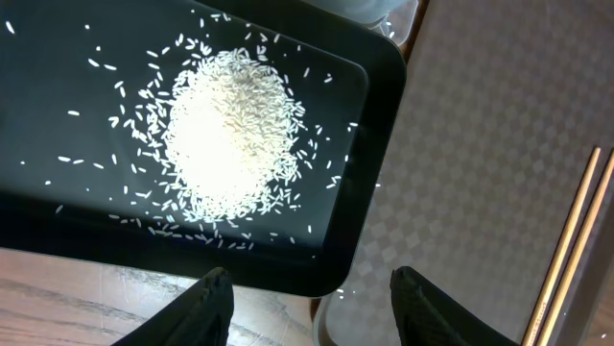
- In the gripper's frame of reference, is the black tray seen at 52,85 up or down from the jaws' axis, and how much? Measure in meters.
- 0.036 m up
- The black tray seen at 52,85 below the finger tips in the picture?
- No
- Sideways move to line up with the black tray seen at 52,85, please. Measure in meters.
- 0.166 m left
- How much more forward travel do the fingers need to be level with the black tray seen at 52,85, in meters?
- Approximately 0.133 m
